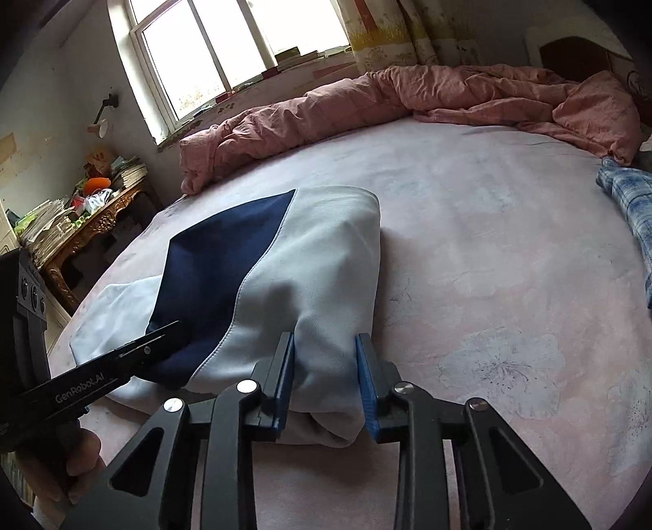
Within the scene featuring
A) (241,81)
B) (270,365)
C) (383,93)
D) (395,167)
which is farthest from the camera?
(241,81)

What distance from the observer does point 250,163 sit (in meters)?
0.885

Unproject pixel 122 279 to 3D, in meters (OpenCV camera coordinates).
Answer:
(-0.502, 0.011, 0.467)

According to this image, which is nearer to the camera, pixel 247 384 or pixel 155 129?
pixel 247 384

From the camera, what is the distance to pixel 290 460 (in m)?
0.115

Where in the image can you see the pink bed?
(469, 228)

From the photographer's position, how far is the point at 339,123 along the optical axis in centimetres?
74.4

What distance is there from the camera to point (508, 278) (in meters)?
0.154

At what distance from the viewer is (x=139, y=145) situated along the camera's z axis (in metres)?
1.082

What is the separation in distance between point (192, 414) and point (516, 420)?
0.484 feet

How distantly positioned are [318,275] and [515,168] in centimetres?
36.8

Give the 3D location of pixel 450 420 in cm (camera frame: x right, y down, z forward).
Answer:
(4.0, 4.7, 6.3)

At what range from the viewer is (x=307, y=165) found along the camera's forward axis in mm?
560

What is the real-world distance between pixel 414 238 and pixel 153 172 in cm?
163.6

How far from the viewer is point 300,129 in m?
0.759

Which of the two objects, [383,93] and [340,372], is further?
[383,93]

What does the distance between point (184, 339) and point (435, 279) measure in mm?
189

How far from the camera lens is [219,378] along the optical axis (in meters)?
0.116
